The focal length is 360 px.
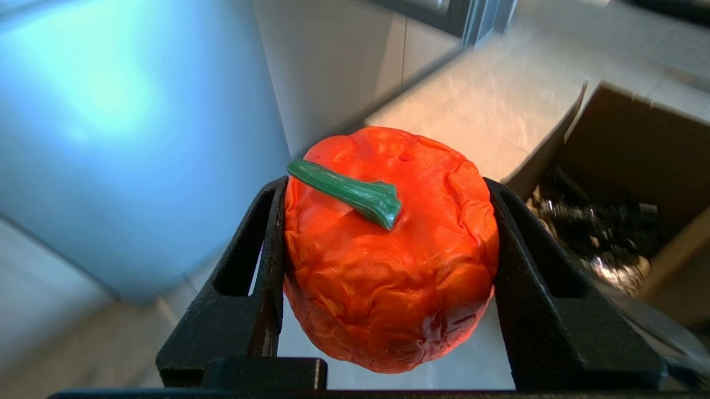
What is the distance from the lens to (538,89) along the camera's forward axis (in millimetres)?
1595

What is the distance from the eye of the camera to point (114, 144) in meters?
0.711

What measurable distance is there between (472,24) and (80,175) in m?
0.751

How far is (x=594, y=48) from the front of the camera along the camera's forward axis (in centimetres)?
176.4

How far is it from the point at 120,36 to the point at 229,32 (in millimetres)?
208

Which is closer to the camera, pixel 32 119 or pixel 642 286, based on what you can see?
pixel 32 119

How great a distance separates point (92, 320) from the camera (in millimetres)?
1010

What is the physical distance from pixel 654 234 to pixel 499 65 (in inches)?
40.89

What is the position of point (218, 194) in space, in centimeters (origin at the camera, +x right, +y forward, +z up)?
(-36.9, 97.6, 0.4)

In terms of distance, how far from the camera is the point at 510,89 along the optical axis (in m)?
1.603

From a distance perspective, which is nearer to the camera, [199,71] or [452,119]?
[199,71]

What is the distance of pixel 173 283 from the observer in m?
1.046

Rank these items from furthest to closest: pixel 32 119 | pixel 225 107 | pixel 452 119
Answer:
1. pixel 452 119
2. pixel 225 107
3. pixel 32 119

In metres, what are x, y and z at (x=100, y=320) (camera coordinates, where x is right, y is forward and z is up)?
(-0.734, 1.025, -0.364)

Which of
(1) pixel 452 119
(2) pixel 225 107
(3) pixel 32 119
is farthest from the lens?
(1) pixel 452 119

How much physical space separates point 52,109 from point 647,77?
2.159 metres

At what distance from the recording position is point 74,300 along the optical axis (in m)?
0.933

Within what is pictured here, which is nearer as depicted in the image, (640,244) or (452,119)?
(640,244)

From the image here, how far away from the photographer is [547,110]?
4.967ft

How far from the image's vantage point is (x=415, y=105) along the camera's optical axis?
1565mm

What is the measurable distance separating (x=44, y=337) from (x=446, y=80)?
171.0cm

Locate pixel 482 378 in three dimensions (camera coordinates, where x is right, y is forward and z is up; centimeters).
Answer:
(32.7, 89.4, -46.6)

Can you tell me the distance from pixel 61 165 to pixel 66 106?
0.120 meters
